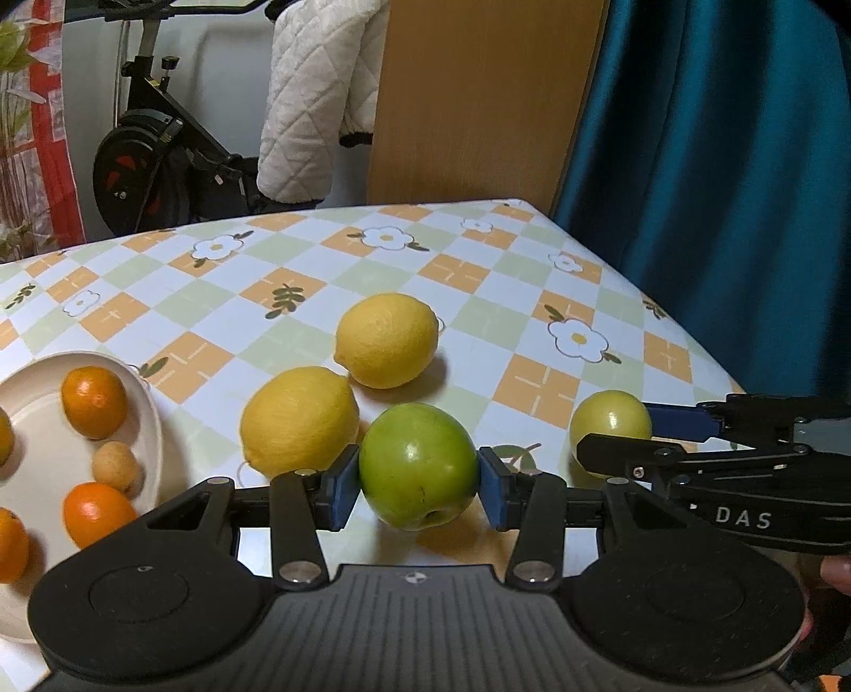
Query: The green apple near (418, 467) — how wide is it in reality?
(a) 2.8 cm (b) 1.3 cm (c) 4.1 cm (d) 1.9 cm
Result: c
Query: I need to know which of the exercise bike and the white quilted jacket is farther from the camera.
(a) the white quilted jacket (b) the exercise bike
Result: b
Query: Work out how far the green apple near (418, 467) is from the exercise bike near (160, 171).
(a) 123.1 cm (b) 58.6 cm (c) 84.9 cm (d) 178.4 cm
Result: a
